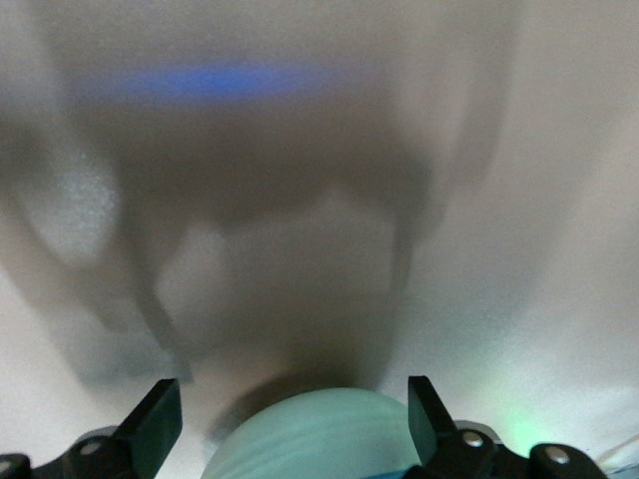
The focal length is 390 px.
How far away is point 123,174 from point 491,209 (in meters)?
0.128

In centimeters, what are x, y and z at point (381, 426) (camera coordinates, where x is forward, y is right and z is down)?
(16.2, 2.5, 7.8)

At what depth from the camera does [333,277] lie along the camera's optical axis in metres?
0.148

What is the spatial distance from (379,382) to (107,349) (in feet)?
0.440

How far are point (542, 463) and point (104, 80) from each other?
5.41 inches

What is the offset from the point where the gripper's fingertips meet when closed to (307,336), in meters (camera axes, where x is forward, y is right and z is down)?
(0.002, 0.004, -0.019)

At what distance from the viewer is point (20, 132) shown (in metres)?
0.089

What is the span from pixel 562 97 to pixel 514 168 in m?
0.027

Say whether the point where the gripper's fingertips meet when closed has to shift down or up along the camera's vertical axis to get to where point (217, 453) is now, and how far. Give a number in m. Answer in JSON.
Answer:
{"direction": "down", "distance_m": 0.036}

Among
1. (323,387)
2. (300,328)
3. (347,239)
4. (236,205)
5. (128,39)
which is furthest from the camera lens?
(323,387)

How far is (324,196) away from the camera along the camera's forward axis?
0.407 feet

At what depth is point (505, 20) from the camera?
10.5 centimetres

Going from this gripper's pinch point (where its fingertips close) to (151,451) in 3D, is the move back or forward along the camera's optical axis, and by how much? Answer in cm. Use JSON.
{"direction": "back", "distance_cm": 4.2}

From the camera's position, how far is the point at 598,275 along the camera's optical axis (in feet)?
0.667

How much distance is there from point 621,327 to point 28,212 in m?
0.320

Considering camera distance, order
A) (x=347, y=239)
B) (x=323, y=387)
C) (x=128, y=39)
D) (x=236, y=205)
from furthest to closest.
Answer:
(x=323, y=387), (x=347, y=239), (x=236, y=205), (x=128, y=39)

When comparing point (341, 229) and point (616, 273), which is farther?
point (616, 273)

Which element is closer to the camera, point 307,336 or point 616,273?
point 307,336

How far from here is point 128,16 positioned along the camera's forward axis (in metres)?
0.082

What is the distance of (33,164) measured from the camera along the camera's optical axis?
94 millimetres

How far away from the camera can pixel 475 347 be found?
0.214 m

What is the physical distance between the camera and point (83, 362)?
138 millimetres

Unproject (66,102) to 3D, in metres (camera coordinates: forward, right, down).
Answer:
(0.088, -0.059, -0.032)

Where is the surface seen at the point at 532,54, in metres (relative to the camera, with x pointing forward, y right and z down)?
(0.114, 0.063, -0.056)

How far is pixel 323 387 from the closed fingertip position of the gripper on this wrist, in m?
0.036

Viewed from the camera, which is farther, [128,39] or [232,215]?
[232,215]
